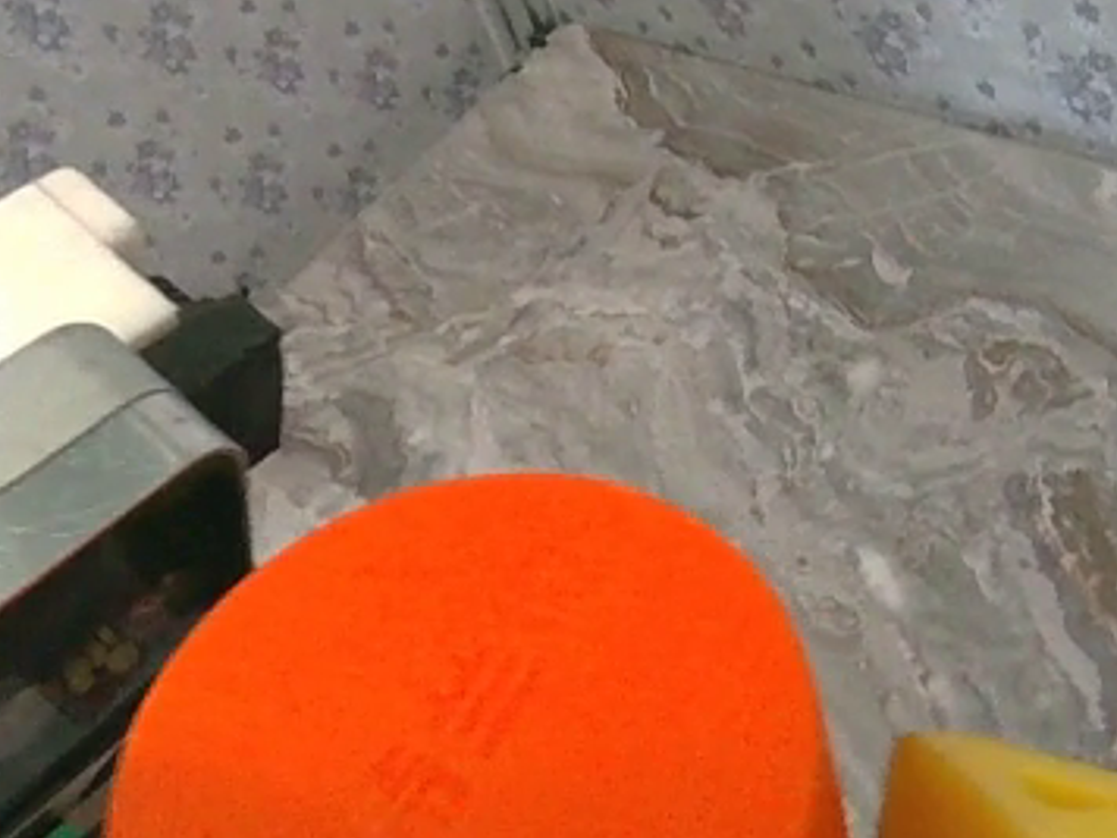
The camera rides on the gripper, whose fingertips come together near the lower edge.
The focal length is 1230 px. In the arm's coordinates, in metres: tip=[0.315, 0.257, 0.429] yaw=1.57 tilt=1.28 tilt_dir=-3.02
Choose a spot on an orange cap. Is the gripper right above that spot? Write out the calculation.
Orange cap: at (472, 808)
Going straight down, the gripper lands at: (432, 801)
Offset right in the picture ≈ 0.008 m
Offset up in the picture ≈ -0.008 m
Picture right, in the arm's axes = (cos(yaw), sin(yaw)) = (cos(1.57), sin(1.57)) = (0.001, 1.000)
Picture up, in the arm's axes = (-sin(yaw), cos(yaw)) = (-1.000, 0.001)
Move = offset right * picture right + offset up * picture up = 0.008 * (0.001, 1.000) + (-0.008) * (-1.000, 0.001) = (0.008, 0.008) m
Target = tip + move = (0.315, 0.257) + (0.008, 0.008) = (0.323, 0.265) m
Length of the move = sqrt(0.008^2 + 0.008^2) = 0.011 m
Lined up (within 0.02 m)? 0.011 < 0.02, so yes
